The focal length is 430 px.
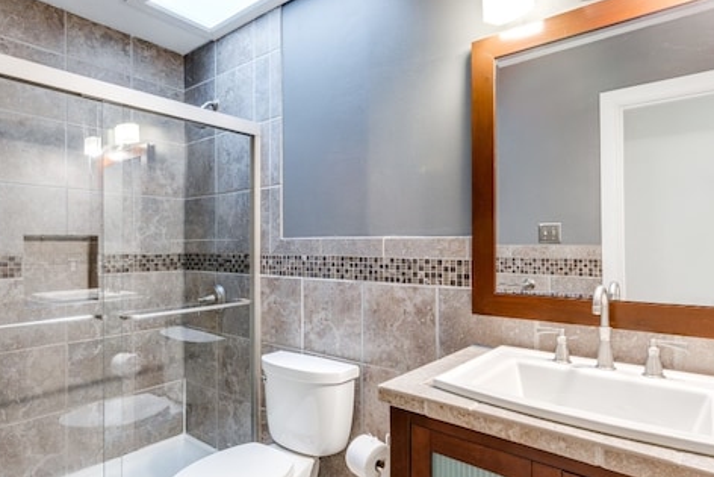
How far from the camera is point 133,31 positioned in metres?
2.20

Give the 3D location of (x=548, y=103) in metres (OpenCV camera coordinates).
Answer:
(0.57, -0.40, 1.35)

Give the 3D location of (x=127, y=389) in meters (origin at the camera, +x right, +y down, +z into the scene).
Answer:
(-1.07, 0.71, 1.92)

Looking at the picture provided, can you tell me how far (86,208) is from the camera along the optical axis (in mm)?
1792

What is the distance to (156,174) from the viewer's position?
1.97 metres

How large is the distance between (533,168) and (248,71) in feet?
4.83

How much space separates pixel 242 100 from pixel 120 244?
93 cm

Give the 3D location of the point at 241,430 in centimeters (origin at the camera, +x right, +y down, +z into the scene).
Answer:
(-57, 95, 207)

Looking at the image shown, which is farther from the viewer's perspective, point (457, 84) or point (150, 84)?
point (150, 84)

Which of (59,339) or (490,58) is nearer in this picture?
(490,58)

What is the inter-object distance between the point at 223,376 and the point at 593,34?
2.01 meters

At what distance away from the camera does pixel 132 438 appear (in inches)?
75.3

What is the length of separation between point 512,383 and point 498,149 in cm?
70

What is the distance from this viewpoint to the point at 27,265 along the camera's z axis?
5.61 feet

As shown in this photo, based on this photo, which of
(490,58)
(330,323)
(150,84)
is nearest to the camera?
(490,58)

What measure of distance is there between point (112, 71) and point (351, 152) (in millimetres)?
1410

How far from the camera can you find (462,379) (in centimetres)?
106

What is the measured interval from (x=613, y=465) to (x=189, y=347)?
72.8 inches

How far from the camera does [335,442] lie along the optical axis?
1607 millimetres

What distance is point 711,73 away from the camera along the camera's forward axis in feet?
3.72

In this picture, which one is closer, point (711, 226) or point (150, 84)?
point (711, 226)

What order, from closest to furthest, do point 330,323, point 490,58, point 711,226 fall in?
point 711,226 < point 490,58 < point 330,323

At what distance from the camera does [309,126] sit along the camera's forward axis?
1887 millimetres
